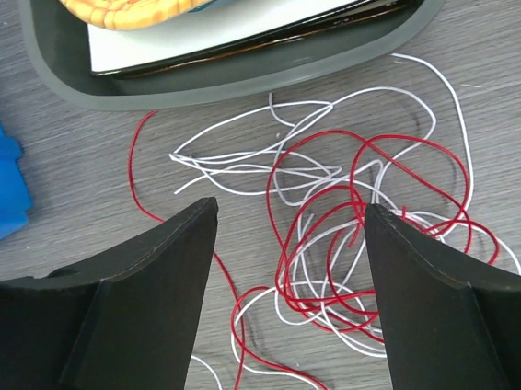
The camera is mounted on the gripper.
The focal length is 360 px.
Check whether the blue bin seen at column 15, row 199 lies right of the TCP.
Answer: no
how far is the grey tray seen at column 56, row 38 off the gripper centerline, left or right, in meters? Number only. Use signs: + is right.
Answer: -0.148
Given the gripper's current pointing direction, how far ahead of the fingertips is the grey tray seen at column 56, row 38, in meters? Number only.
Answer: 0.124
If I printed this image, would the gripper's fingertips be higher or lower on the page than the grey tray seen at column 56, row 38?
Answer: lower
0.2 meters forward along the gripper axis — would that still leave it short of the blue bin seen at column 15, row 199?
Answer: no
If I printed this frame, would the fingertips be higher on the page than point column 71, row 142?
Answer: no
